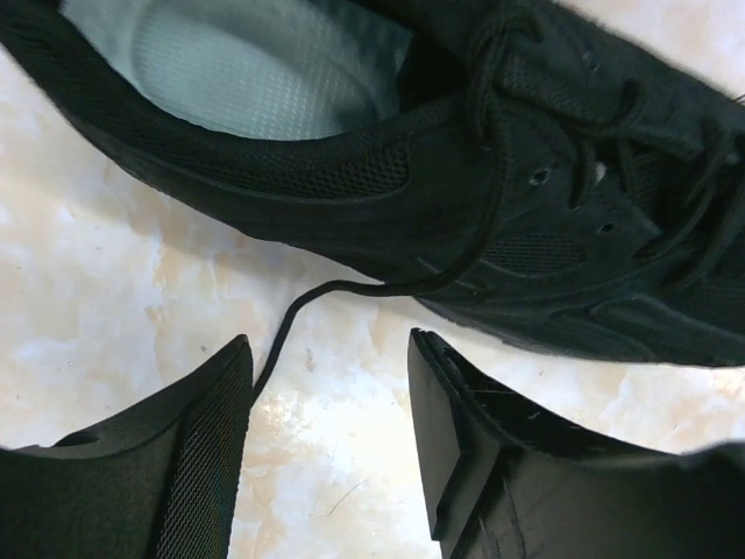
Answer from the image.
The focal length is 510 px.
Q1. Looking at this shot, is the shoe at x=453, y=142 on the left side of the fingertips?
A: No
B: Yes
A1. A

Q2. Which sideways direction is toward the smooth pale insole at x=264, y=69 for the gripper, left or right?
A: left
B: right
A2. A

